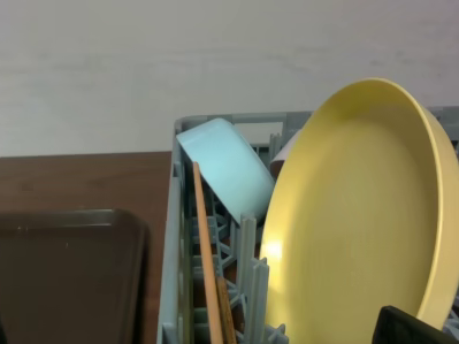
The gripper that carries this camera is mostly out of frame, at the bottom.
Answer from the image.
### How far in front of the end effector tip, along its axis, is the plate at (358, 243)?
To be level with the plate at (358, 243), the gripper must still advance 12.0 centimeters.

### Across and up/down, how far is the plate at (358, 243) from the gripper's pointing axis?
In the tool frame, pointing the fingers straight at the plate at (358, 243) calls for a shift of 10.4 centimeters to the right and 4.1 centimeters down.

